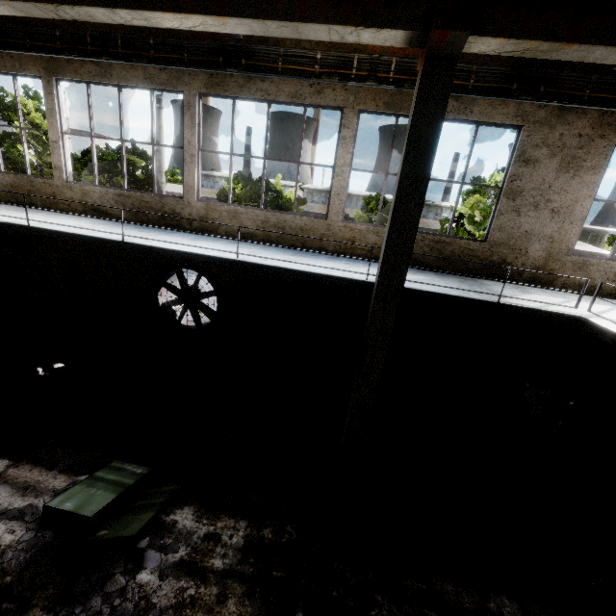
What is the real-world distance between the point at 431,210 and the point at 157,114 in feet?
144

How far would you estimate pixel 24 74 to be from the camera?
8.39 meters

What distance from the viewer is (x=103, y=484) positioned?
16.3 ft

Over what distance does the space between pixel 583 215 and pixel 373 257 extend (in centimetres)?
493

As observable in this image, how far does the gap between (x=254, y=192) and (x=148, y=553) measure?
21.7 metres

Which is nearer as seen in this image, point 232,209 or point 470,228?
point 232,209

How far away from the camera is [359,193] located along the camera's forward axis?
48.2m

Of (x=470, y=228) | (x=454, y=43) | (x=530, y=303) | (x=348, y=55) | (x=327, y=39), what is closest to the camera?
(x=454, y=43)

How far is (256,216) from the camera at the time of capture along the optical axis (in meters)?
8.49

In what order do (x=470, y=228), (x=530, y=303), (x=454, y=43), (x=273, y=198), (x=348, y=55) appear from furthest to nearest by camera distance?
(x=273, y=198) → (x=470, y=228) → (x=348, y=55) → (x=530, y=303) → (x=454, y=43)

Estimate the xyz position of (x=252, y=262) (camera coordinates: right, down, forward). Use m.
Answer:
(-1.13, -0.93, 6.30)

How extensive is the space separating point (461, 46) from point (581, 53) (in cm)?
176

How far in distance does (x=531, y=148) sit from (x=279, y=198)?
20.4m

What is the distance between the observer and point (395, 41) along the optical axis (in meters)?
4.66

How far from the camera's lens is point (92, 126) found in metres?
8.56

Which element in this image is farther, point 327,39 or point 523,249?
point 523,249

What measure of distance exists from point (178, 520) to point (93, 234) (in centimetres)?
608

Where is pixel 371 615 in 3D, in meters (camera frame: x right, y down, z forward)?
(0.89, 4.34, 4.35)

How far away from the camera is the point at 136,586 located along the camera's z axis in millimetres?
4305

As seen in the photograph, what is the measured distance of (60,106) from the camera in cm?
849

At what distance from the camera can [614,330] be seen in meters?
4.96

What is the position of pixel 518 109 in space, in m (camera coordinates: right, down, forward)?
(4.70, -4.44, 6.88)

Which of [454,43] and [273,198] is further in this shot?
[273,198]
